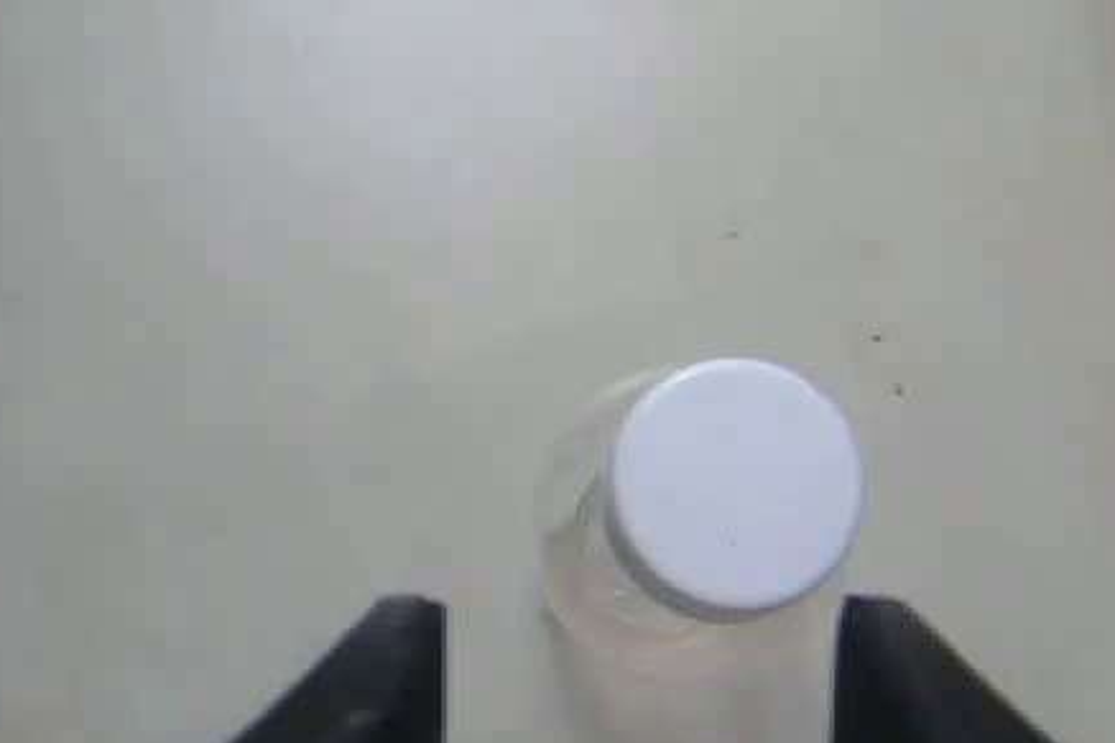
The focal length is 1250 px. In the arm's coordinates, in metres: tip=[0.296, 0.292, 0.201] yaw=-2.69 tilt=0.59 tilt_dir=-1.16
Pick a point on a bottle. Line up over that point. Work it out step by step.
Bottle: pixel (720, 509)
Where the gripper would land: (606, 657)
Offset right in the picture ≈ 0.014 m
Offset up in the picture ≈ 0.023 m
Picture right, in the arm's axes = (cos(yaw), sin(yaw)) = (cos(-2.69), sin(-2.69)) = (-0.900, -0.436)
Picture up, in the arm's axes = (-sin(yaw), cos(yaw)) = (0.436, -0.900)
Move = offset right × picture right + offset up × picture up = 0.014 × (-0.900, -0.436) + 0.023 × (0.436, -0.900) = (-0.003, -0.027) m
Goal = tip + move = (0.296, 0.292) + (-0.003, -0.027) = (0.293, 0.265) m
Length of the move = √((-0.003)² + (-0.027)²) = 0.027 m
Lined up already (within 0.02 m)? 0.027 ≥ 0.02, so no
